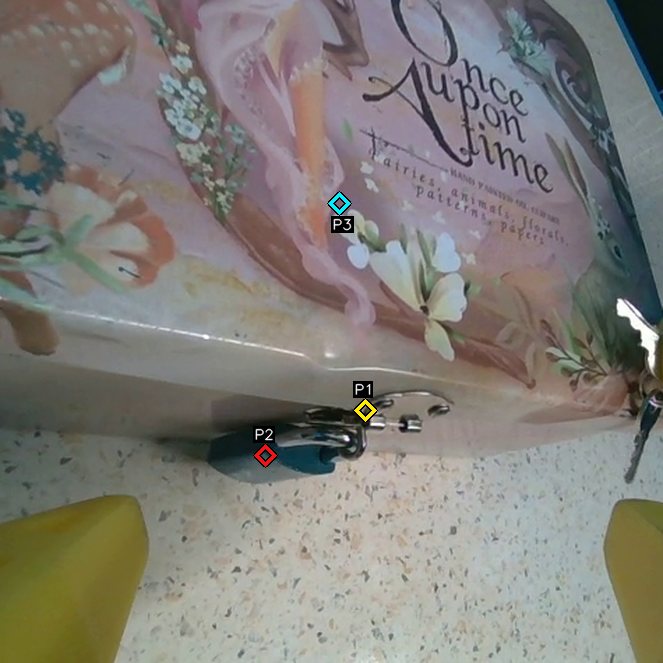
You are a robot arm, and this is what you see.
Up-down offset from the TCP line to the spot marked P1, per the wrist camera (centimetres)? Up by 0.4 centimetres.
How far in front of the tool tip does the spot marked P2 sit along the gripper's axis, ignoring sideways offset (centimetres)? About 3.4 centimetres.
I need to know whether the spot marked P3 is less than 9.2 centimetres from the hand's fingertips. Yes.
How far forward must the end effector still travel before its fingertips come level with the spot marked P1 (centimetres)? About 2.8 centimetres.
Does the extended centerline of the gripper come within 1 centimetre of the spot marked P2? No.
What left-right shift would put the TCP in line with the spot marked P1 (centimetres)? Left by 0.2 centimetres.
